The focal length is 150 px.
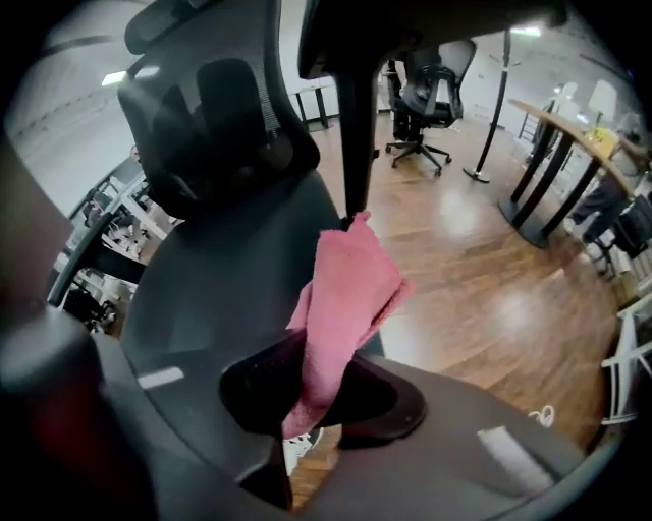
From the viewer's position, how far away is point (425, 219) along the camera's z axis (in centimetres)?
79.9

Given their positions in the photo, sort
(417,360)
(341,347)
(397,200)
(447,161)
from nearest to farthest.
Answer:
(341,347)
(417,360)
(397,200)
(447,161)

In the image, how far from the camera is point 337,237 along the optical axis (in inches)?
3.70

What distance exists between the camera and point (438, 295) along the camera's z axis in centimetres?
57.0

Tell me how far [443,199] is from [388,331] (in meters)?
0.935

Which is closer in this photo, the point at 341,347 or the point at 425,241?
the point at 341,347

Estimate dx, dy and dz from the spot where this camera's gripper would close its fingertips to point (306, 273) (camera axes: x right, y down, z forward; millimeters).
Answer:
(-12, -38, 42)

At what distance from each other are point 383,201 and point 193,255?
1005 millimetres

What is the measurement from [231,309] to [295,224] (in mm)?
130

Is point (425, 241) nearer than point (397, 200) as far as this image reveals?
Yes

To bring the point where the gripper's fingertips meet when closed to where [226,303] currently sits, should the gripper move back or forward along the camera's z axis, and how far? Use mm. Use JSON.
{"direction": "forward", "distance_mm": 46}

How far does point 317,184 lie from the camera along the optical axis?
0.857 ft

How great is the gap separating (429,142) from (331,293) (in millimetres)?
2278

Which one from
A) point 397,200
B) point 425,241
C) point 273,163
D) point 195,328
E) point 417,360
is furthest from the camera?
point 397,200

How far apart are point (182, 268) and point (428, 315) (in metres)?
0.782

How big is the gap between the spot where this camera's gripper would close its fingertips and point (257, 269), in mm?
105

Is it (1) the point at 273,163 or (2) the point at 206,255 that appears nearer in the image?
(2) the point at 206,255

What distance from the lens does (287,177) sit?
31.9 centimetres

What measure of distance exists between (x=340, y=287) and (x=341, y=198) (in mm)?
1068

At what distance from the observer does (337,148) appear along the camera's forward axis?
1605 millimetres

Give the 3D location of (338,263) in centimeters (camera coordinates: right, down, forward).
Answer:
(0.7, 0.3, 8.7)

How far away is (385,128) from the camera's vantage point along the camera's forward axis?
1.829 metres

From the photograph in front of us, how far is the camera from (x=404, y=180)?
1.023 meters

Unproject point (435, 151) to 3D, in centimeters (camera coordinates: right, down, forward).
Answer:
(100.5, -98.2, 105.8)

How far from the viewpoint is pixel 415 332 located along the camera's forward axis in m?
0.518

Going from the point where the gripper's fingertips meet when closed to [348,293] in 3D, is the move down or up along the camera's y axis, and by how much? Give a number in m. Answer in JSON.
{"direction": "up", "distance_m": 0.034}

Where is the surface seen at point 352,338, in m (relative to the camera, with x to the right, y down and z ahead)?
(0.014, 0.041, 0.072)
